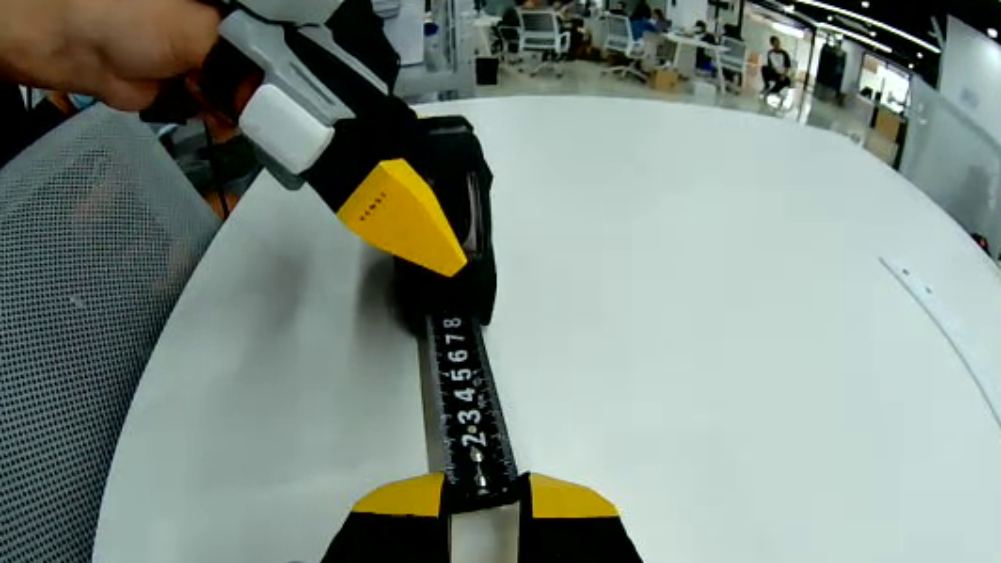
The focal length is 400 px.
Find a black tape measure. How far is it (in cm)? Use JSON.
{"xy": [478, 462], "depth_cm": 11.6}
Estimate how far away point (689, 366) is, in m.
0.167
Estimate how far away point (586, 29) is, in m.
4.393
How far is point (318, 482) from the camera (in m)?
0.127
